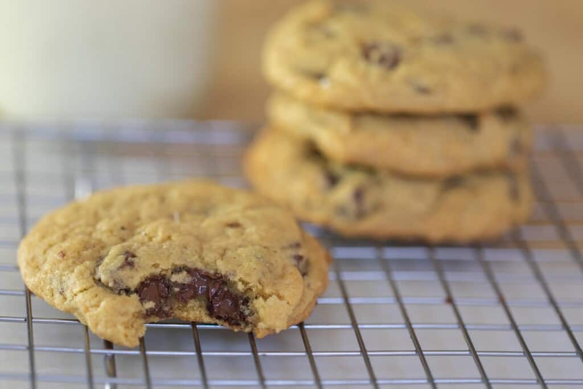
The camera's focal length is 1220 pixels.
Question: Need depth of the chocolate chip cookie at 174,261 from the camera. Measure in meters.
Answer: Estimated at 0.305 m.

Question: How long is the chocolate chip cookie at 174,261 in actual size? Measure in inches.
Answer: Somewhere around 3.1 in.

